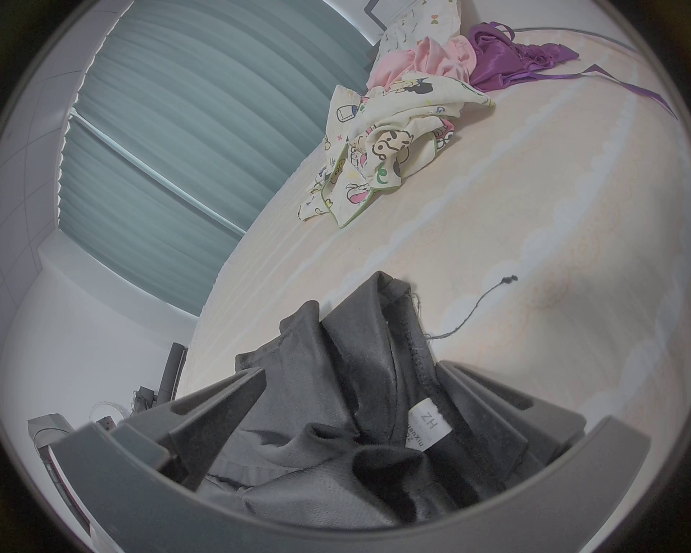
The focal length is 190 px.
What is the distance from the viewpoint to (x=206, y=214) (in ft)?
4.37

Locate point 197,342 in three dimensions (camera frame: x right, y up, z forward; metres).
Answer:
(-0.675, -0.303, 0.686)

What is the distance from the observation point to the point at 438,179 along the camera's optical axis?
0.14 m

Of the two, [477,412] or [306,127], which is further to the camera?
[306,127]

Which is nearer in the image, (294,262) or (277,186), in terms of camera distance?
(294,262)

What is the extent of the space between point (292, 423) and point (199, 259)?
6.719ft

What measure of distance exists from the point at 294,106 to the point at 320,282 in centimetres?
146.4

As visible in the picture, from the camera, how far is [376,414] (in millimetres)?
83

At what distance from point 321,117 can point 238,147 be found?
642 mm

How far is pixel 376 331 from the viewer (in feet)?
0.32

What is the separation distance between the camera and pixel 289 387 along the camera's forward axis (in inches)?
5.53

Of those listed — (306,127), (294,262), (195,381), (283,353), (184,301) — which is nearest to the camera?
(283,353)

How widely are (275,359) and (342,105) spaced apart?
0.33 metres

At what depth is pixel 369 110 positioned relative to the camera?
15.1 centimetres

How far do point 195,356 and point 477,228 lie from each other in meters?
0.91

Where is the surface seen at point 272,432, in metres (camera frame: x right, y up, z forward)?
(-0.064, -0.138, 0.129)

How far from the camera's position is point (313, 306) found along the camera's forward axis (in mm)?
156

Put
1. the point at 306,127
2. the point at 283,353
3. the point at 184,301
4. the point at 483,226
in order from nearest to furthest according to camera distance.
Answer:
1. the point at 483,226
2. the point at 283,353
3. the point at 306,127
4. the point at 184,301

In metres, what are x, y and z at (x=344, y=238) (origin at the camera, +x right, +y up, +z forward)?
(-0.001, 0.041, 0.201)

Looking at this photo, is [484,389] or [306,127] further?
[306,127]

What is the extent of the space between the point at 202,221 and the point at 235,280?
128.3 centimetres

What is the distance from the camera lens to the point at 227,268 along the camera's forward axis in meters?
1.04

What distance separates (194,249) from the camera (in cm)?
149.8
